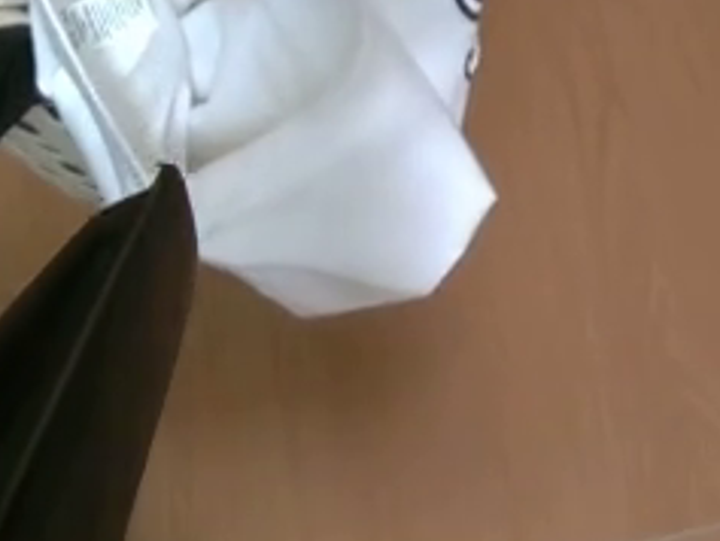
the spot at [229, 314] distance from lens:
762 millimetres
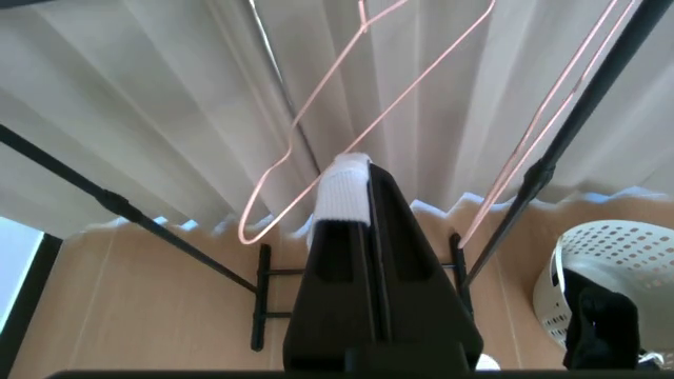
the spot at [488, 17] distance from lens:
582 millimetres
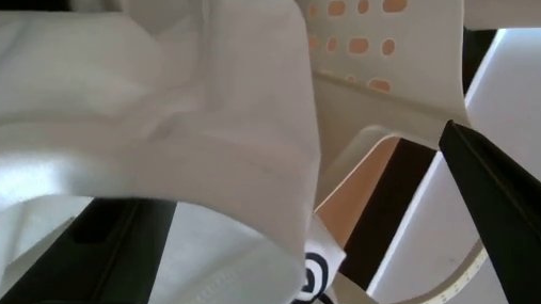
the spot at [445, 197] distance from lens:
606 millimetres
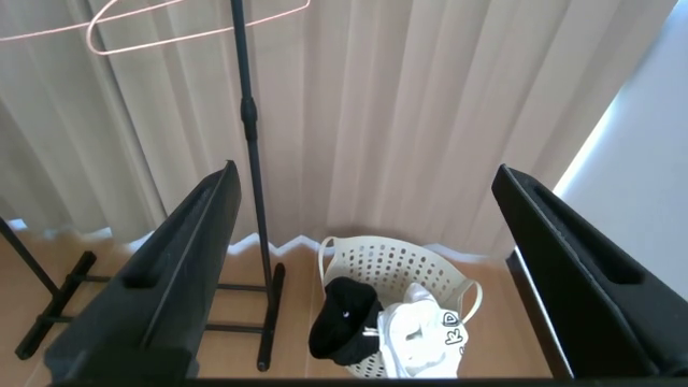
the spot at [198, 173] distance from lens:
1200 millimetres
